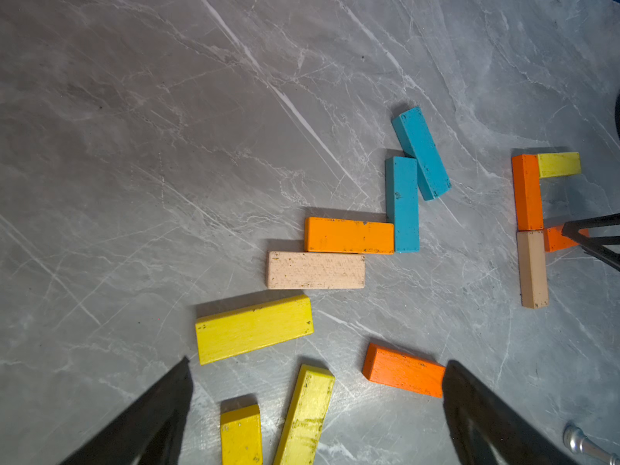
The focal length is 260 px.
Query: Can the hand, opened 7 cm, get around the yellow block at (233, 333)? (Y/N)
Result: Y
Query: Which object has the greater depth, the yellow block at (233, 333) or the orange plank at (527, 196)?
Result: The orange plank
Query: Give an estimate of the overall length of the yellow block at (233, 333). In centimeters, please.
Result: 8.7 cm
